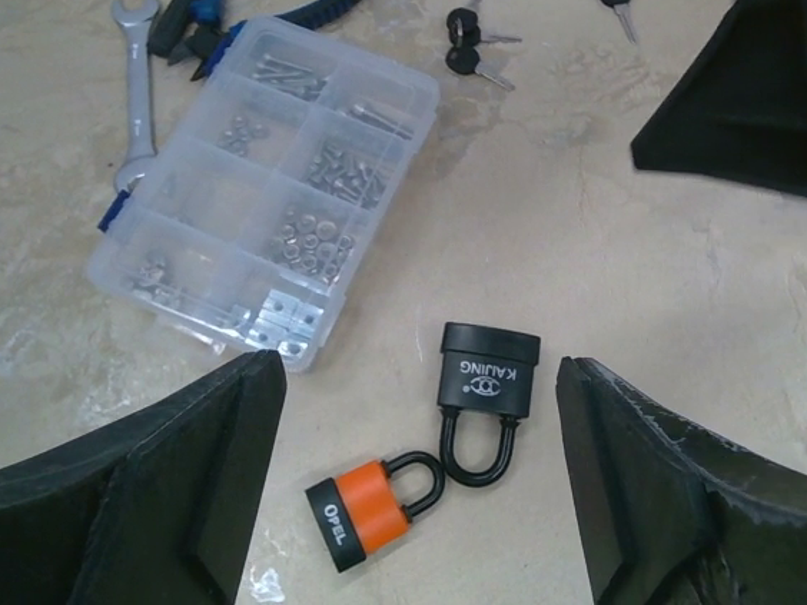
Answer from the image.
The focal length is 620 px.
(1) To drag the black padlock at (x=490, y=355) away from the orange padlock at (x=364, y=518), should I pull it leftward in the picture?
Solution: no
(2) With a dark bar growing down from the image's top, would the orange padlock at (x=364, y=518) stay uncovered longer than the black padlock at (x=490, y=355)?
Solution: yes
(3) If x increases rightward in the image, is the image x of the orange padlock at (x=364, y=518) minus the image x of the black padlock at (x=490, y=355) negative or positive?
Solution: negative
